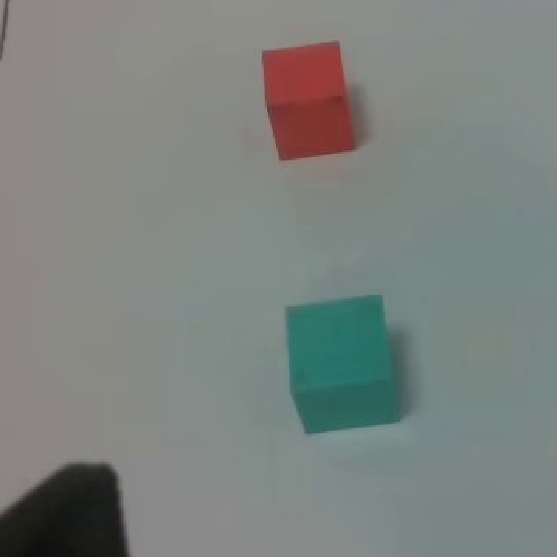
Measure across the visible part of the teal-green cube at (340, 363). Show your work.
Real size ≈ 3.7 cm
Edges: (291, 371), (389, 357)
Size in the image = sqrt((389 - 291)^2 + (371 - 357)^2) = 99 px
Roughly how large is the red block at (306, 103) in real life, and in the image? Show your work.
Real size ≈ 5.3 cm
Edges: (298, 47), (315, 154)
Size in the image = sqrt((315 - 298)^2 + (154 - 47)^2) = 108 px
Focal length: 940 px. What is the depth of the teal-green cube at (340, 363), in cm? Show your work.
Depth = focal length * real size / size in the image = 940 * 3.7 / 99 = 35.1 cm
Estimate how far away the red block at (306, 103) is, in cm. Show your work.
Depth = focal length * real size / size in the image = 940 * 5.3 / 108 = 46.1 cm
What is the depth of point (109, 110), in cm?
51.2
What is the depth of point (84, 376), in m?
0.41
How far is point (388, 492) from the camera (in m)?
0.38
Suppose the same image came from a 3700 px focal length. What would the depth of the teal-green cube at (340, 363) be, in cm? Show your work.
Depth = focal length * real size / size in the image = 3700 * 3.7 / 99 = 138.3 cm
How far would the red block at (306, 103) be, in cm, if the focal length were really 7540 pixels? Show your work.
Depth = focal length * real size / size in the image = 7540 * 5.3 / 108 = 370.0 cm
